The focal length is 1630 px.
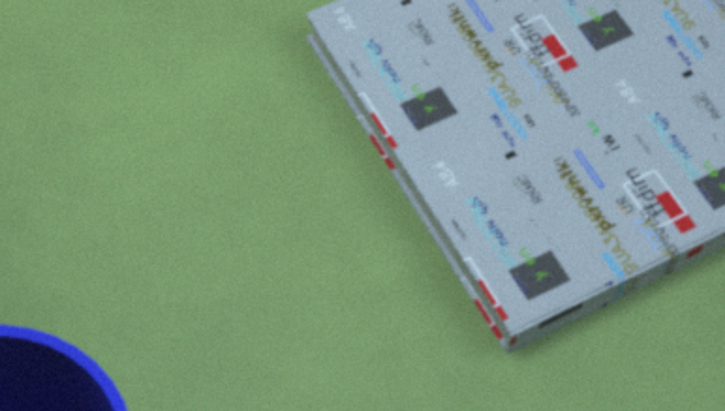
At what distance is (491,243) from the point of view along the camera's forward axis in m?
0.524

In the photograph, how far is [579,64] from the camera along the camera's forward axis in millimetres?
559

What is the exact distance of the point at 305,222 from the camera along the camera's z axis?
1.779 ft

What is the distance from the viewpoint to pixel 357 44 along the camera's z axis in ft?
1.840

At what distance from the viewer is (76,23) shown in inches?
22.82
